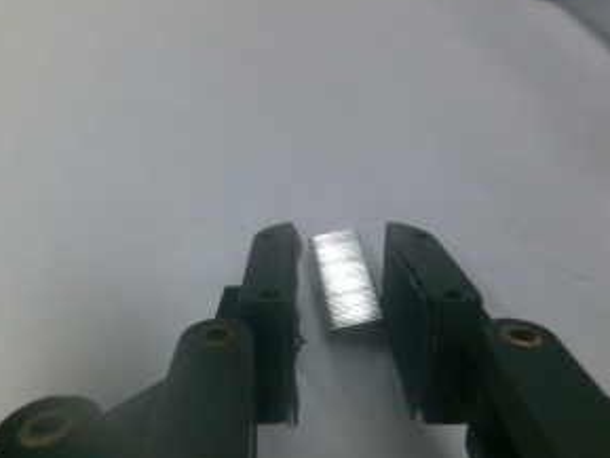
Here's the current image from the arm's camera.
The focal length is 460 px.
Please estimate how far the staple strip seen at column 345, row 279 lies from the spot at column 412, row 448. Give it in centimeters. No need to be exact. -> 4 centimetres.
